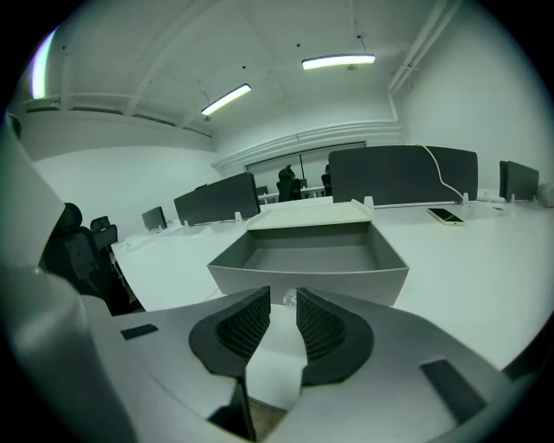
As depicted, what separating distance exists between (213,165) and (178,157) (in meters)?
1.119

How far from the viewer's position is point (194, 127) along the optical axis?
2899mm

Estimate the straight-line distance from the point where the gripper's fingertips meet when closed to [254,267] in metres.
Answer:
0.141

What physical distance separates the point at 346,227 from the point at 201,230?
75.4cm

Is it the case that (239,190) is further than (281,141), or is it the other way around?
(281,141)

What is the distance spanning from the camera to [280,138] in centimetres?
270.0

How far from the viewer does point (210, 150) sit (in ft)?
11.511

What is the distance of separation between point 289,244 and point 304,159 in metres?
3.624

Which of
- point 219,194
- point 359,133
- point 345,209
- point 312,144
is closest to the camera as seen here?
point 345,209

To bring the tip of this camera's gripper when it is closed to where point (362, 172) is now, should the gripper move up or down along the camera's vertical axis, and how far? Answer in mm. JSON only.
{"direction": "up", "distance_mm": 254}

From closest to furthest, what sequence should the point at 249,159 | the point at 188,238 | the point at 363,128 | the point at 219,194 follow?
the point at 188,238
the point at 219,194
the point at 363,128
the point at 249,159

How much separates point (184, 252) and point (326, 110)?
12.535 feet

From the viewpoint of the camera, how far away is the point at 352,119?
236.5 cm

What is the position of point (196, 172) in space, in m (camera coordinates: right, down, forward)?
(-2.241, -1.377, 3.028)

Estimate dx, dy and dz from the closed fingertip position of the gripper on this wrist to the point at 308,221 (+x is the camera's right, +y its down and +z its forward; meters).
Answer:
(0.058, -0.056, 0.120)

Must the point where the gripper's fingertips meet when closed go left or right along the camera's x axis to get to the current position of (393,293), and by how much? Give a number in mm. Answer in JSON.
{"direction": "right", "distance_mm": 125}

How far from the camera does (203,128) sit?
3.172 m

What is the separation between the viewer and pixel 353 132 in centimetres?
245.8

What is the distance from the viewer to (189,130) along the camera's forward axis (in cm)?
277.8

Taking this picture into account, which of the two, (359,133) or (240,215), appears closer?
(240,215)

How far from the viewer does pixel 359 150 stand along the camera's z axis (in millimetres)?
416

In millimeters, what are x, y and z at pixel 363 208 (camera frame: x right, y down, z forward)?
(159, -28, 221)

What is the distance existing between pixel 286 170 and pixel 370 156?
4.076ft

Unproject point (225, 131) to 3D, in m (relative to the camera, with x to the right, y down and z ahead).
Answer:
(-1.678, -2.858, 3.397)

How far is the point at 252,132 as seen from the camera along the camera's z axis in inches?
125.90

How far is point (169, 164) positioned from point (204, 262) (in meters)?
3.433

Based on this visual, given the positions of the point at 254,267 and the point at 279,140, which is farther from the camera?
the point at 279,140
